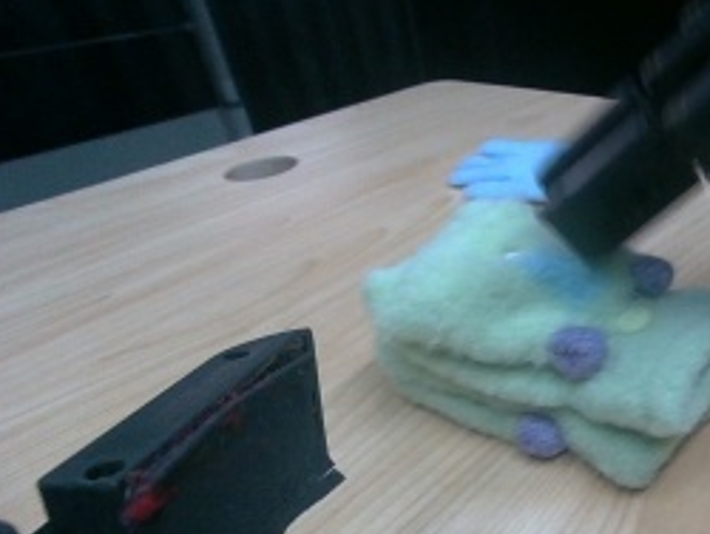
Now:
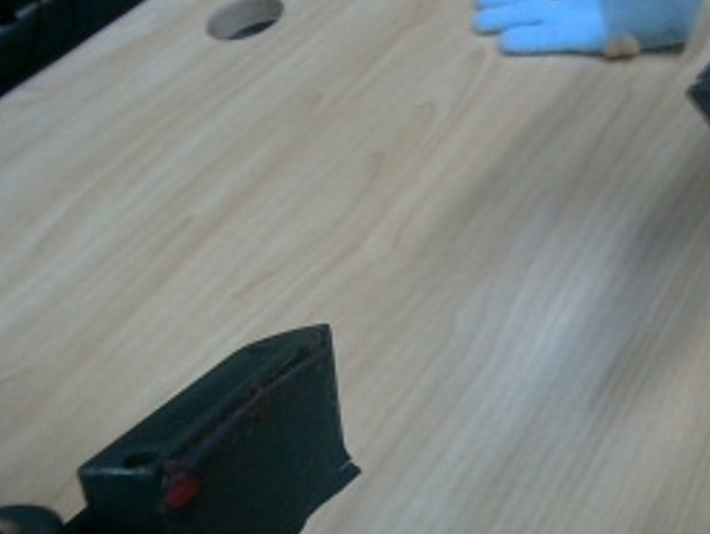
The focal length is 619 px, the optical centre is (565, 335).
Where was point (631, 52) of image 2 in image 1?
hidden
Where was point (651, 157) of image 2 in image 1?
hidden
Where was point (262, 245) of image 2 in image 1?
[157, 321]
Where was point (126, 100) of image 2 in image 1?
[122, 212]
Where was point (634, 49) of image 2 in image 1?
hidden
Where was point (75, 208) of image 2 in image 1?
[13, 281]
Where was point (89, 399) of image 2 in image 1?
out of view
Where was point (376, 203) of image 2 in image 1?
[287, 297]
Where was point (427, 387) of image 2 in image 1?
hidden
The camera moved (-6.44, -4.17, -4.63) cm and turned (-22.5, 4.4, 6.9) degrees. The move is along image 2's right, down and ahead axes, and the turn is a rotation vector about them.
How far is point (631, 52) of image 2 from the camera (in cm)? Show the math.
Match in image 1: hidden, so can't triangulate
Depth ≈ 32.8 cm
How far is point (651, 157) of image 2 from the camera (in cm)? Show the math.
Match in image 1: hidden, so can't triangulate
Depth ≈ 28.8 cm
